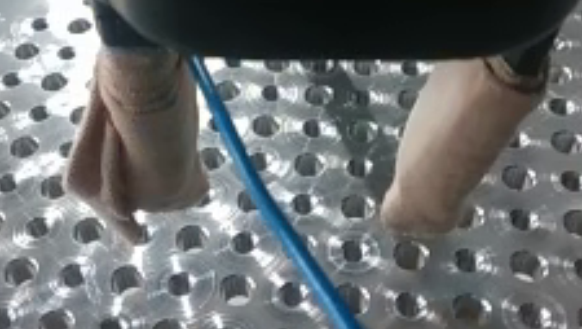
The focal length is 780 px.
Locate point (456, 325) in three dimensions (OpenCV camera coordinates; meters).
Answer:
(0.039, 0.038, 0.188)

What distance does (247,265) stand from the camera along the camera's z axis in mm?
201

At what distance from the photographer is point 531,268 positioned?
0.199 meters

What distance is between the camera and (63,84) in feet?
0.823

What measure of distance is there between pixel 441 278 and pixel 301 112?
2.67 inches

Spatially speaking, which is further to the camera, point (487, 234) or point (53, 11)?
point (53, 11)

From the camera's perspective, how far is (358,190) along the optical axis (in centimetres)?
21.6

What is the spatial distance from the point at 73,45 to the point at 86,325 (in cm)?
10.8

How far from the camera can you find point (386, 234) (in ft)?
0.676

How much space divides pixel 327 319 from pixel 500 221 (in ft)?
0.177

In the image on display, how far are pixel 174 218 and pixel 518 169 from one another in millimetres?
95

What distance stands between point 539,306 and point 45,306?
0.394 ft

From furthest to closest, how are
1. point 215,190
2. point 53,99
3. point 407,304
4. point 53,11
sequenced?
point 53,11 > point 53,99 > point 215,190 > point 407,304

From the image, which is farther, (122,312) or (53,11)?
(53,11)

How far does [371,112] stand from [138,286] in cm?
8.6

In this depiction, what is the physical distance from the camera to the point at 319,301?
0.633 ft

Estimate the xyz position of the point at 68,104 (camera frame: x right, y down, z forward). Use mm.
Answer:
(-69, -19, 242)

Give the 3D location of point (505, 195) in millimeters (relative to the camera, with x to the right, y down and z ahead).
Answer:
(57, 8, 213)

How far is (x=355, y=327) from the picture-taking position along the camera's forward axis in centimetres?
18.7

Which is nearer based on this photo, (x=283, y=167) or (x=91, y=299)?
(x=91, y=299)

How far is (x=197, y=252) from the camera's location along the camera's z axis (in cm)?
20.4

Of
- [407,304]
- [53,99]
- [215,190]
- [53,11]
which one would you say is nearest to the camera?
[407,304]

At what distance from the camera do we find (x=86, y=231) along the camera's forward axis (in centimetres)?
21.1
